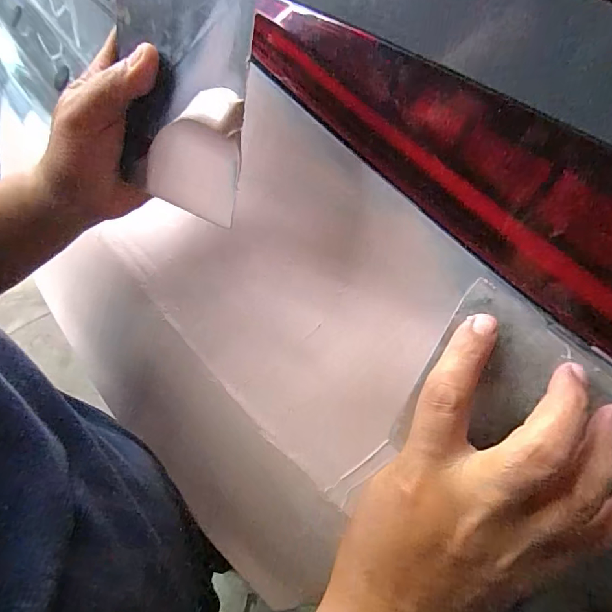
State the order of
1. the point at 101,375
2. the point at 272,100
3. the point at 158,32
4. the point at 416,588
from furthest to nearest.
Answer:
the point at 101,375
the point at 272,100
the point at 158,32
the point at 416,588

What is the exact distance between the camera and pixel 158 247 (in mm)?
376

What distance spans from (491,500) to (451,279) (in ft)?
0.399

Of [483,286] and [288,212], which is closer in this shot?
[483,286]

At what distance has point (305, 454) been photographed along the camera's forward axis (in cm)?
31.7

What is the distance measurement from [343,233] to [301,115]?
8.2cm

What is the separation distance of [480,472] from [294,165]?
8.43 inches

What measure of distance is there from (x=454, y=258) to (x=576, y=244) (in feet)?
0.197

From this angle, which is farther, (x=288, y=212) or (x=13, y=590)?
(x=288, y=212)

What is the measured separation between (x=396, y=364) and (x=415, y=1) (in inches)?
8.17

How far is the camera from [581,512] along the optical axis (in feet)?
0.676

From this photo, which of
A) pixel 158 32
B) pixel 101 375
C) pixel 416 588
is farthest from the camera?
pixel 101 375

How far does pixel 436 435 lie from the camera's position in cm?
21.5

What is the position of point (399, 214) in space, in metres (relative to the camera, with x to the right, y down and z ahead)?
(0.057, -0.056, 0.271)

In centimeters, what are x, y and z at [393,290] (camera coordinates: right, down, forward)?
(5.6, -1.1, 29.1)

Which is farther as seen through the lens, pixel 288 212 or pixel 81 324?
pixel 81 324

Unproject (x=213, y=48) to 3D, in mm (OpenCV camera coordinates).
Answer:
(-49, -137, 228)

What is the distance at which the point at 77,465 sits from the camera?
30.4 centimetres

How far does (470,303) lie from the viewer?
0.237 m

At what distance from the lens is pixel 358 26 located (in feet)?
0.787

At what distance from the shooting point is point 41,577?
0.821 ft

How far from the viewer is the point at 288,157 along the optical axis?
304 millimetres

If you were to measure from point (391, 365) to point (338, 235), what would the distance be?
9.3 cm
